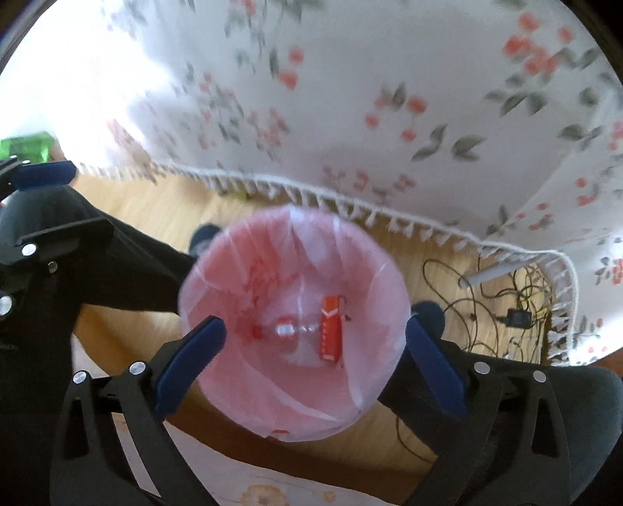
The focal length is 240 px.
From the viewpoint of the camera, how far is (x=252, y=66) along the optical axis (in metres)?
0.12

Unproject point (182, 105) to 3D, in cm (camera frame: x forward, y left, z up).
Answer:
(18.4, 12.9, 15.1)

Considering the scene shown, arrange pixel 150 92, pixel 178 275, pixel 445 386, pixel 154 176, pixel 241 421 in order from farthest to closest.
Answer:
pixel 154 176 → pixel 178 275 → pixel 241 421 → pixel 150 92 → pixel 445 386

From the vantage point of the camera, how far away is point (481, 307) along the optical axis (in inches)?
20.23

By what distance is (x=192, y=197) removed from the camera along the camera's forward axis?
688 mm

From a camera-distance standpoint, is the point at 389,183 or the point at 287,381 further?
the point at 287,381

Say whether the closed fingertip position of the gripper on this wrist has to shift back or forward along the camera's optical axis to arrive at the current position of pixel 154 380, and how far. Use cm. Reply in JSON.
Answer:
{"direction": "back", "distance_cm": 6.9}

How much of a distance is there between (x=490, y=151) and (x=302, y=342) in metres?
0.49

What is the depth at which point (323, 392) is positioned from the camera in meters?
0.32

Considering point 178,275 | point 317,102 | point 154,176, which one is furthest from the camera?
point 154,176

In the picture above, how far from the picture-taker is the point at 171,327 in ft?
1.86

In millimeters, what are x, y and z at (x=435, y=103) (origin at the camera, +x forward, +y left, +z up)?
(100, -70, 84)

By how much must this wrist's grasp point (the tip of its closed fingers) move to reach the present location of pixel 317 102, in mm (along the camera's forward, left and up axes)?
(8, -4, 138)

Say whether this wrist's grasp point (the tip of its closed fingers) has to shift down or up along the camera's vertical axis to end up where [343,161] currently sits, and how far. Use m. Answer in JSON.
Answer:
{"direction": "up", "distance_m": 0.114}

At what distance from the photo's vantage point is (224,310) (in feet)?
1.22

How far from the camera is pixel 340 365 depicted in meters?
0.43

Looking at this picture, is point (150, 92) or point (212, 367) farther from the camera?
point (212, 367)

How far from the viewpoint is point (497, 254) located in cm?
21.6

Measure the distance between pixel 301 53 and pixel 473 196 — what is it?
15.9 centimetres

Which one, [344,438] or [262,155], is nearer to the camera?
[262,155]

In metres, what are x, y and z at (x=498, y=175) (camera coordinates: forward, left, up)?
(0.119, -0.128, 0.053)

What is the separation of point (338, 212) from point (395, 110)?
0.19 meters

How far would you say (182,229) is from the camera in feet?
2.16

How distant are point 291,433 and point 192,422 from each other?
43.9 cm

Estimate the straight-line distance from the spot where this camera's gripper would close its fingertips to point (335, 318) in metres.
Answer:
0.36

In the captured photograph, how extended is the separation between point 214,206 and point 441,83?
26.91 inches

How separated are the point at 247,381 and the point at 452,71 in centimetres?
41.8
